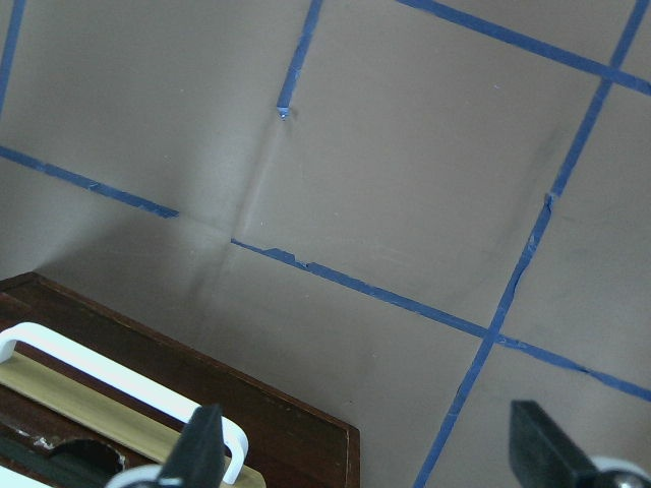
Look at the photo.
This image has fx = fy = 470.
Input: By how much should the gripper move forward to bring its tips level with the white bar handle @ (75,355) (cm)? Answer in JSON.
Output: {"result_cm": 11.9}
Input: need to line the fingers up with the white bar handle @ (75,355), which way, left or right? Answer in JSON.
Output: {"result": "left"}
